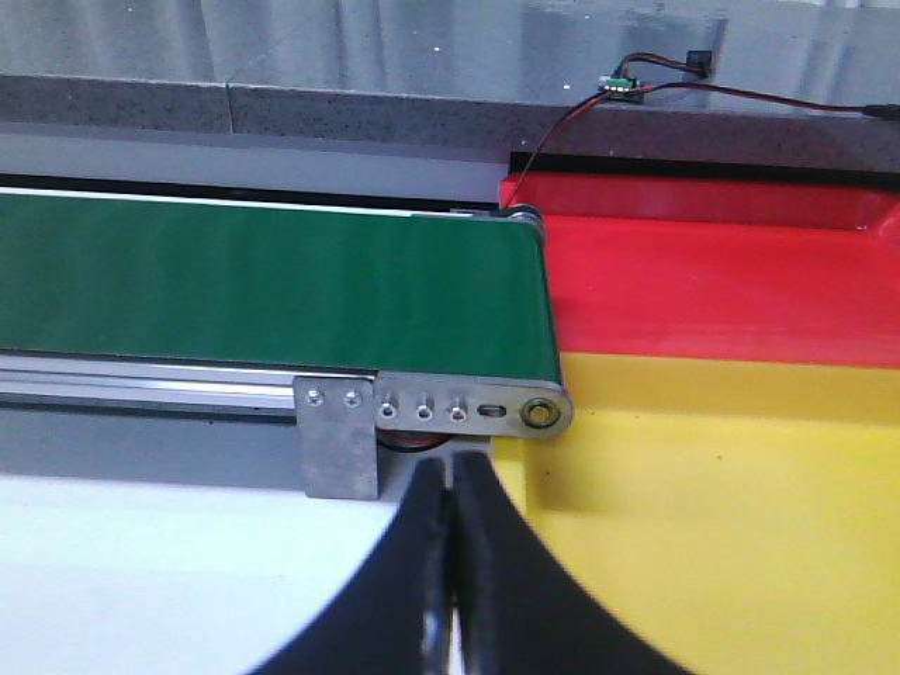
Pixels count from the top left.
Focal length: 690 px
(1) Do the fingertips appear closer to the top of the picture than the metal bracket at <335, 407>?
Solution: no
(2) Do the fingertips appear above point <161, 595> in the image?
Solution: yes
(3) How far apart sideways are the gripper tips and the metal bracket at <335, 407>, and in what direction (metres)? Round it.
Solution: left 0.05 m
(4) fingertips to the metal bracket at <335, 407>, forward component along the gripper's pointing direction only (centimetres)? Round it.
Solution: about 16 cm
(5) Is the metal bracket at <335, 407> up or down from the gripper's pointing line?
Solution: down
